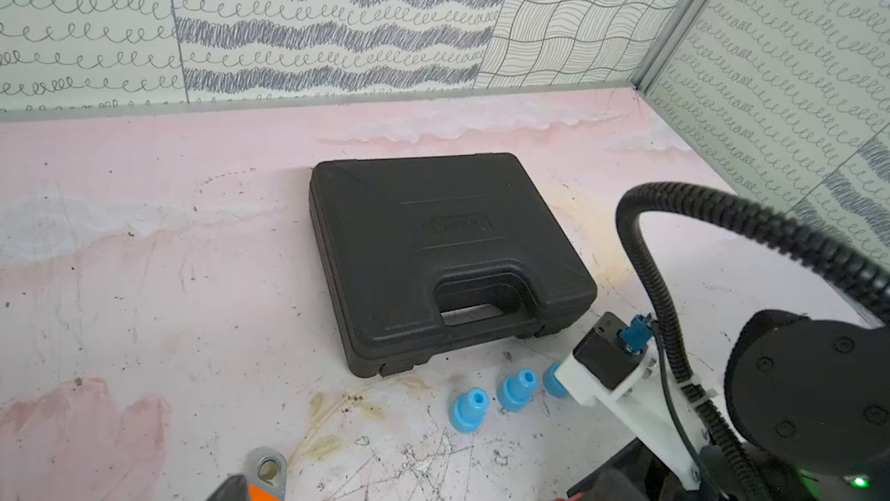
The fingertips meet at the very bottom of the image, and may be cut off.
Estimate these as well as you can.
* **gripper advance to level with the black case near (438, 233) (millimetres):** 296
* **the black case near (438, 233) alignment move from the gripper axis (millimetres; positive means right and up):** +14, -81
